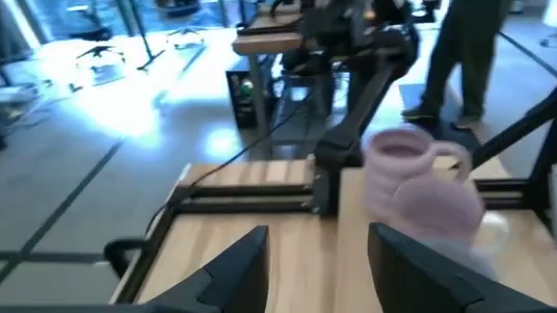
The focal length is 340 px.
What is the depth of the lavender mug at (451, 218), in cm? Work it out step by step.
Physical span ≈ 11.7 cm
Edges: (398, 190), (502, 245)
Span in pixels = √((502 − 398)² + (245 − 190)²) = 118 px
Distance = focal length × physical span / span in pixels = 340 × 11.7 / 118 = 33.7 cm
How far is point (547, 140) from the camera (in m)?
0.567
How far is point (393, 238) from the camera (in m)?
0.092
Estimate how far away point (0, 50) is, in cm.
349.7
